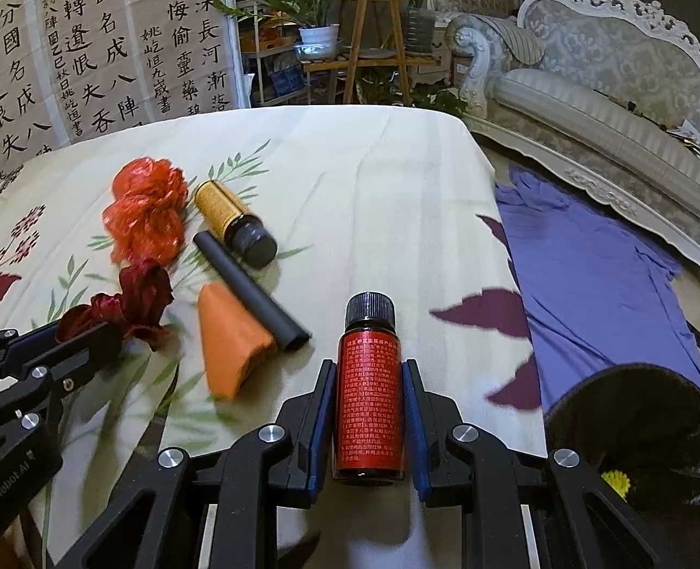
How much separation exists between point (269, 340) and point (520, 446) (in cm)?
10.3

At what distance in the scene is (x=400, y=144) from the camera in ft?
0.83

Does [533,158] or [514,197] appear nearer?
[514,197]

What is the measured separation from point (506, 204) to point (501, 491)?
1.34m

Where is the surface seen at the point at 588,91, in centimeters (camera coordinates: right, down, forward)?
(106.0, -88.6, 103.2)

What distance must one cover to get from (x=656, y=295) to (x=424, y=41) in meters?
1.37

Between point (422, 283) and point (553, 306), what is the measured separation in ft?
3.05

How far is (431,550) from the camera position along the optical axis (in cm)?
8.2

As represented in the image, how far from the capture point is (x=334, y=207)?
19.8cm

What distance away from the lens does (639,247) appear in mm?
1024

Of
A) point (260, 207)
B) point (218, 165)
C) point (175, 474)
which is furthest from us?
point (218, 165)

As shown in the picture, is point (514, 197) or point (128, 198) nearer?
point (128, 198)

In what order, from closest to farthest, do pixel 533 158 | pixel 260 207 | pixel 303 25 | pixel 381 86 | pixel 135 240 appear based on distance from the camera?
pixel 135 240 → pixel 260 207 → pixel 303 25 → pixel 381 86 → pixel 533 158

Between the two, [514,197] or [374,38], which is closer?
[374,38]

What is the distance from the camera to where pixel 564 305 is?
87.9 cm

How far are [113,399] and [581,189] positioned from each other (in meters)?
1.74

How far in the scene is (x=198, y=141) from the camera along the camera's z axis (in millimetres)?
285

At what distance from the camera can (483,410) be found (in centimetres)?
11.3

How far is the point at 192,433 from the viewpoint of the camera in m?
0.11

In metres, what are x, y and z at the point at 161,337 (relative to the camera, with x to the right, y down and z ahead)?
(-0.083, 0.023, 0.128)

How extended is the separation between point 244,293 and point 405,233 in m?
0.09

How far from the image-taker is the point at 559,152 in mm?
1197

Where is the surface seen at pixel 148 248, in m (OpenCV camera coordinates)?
(-0.109, -0.019, 0.156)
